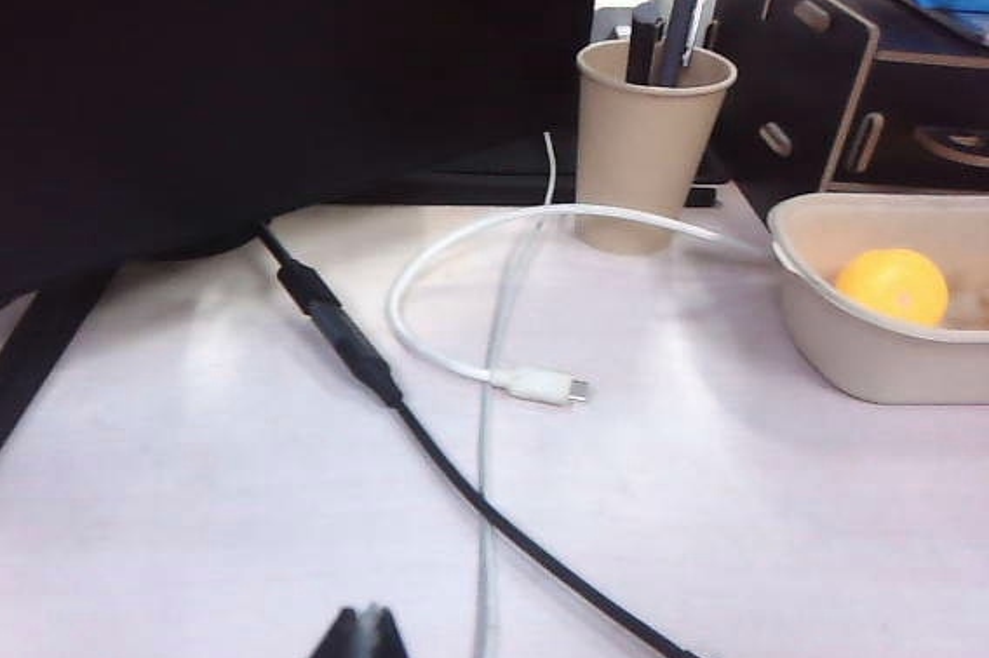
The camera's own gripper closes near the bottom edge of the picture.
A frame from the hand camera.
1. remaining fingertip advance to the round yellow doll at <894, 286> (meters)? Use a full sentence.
The along-axis distance from the fingertips to the round yellow doll at <894, 286> works out to 0.235 meters.
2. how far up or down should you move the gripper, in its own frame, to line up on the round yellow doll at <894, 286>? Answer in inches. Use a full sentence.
The up/down move of the end effector in its own frame that lines it up with the round yellow doll at <894, 286> is 2.8 inches down.
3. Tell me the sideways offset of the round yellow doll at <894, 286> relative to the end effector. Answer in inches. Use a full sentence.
The off-center distance of the round yellow doll at <894, 286> from the gripper centerline is 7.6 inches right.
